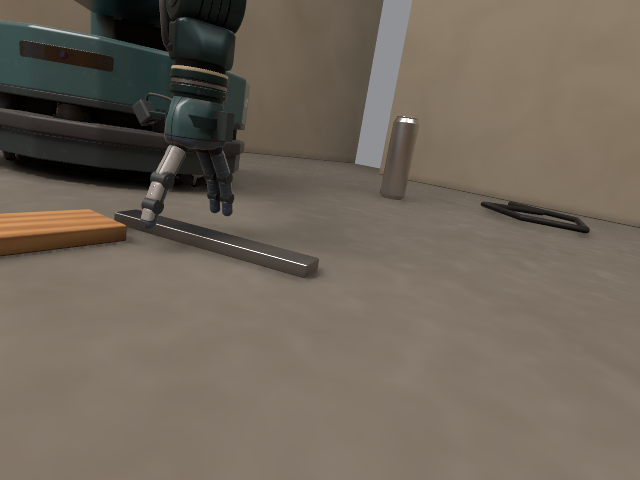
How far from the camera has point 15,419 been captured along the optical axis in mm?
172

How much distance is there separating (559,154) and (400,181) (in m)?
0.978

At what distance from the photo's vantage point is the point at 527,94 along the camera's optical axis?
175.1 cm

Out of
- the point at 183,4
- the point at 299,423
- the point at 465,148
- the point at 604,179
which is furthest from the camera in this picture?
the point at 465,148

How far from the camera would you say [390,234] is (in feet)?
2.233

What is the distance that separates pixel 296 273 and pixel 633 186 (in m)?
1.722

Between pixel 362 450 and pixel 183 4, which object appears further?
pixel 183 4

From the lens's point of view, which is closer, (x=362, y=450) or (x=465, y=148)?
(x=362, y=450)

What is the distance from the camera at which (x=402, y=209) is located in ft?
3.299

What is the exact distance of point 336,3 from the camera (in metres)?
2.480

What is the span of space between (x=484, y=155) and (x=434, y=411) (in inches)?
74.27

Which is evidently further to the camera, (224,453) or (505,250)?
(505,250)

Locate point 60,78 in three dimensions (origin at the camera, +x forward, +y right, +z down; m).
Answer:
(0.624, -0.413, -0.257)

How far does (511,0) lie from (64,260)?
2083 mm

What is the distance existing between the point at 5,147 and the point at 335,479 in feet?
2.579

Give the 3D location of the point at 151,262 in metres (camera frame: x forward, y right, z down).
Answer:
(0.378, -0.162, 0.022)

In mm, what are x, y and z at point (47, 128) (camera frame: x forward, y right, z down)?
(640, -444, -182)

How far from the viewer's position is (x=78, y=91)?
631 millimetres

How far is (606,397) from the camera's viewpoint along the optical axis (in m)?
0.268

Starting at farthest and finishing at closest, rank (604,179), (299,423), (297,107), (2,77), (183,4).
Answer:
(297,107), (604,179), (2,77), (183,4), (299,423)

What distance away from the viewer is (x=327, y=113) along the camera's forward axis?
2.702 metres

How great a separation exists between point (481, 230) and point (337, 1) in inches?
86.66

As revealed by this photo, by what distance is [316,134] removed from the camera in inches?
105.32
